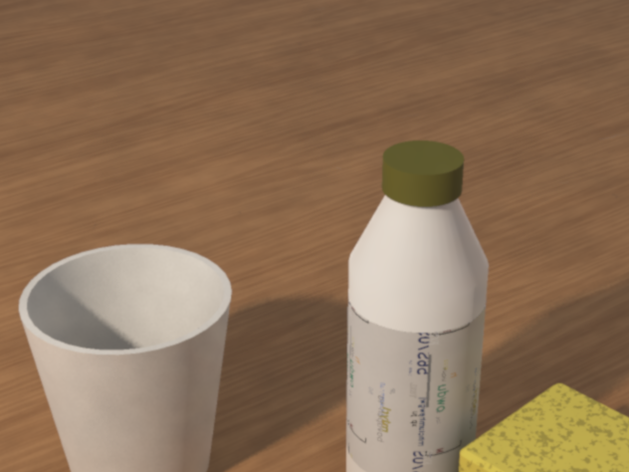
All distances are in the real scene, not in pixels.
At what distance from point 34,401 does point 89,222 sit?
0.174m

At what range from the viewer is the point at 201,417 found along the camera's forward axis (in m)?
0.494

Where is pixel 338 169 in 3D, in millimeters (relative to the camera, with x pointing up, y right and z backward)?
(42, 16, -782)

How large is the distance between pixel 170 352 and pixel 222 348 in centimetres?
3.7

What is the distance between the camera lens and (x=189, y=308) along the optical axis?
20.62 inches

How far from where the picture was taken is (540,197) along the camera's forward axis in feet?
2.452

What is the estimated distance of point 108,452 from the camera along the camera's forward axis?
48.4cm

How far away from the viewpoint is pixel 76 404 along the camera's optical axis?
473mm

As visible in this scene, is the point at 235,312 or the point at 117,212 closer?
the point at 235,312

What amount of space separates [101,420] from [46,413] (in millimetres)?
95

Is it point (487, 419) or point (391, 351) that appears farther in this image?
point (487, 419)

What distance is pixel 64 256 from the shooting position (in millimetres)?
685

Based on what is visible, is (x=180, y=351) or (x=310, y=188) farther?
(x=310, y=188)

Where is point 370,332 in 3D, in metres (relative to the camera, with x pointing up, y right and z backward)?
(-0.036, 0.021, -0.467)

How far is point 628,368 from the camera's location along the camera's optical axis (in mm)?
589

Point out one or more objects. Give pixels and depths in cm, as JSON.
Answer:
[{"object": "cup", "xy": [133, 387], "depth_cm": 46.3}, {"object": "bottle", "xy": [415, 320], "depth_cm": 45.5}]

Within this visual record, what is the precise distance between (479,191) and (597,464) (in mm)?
313

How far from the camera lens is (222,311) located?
1.568 feet
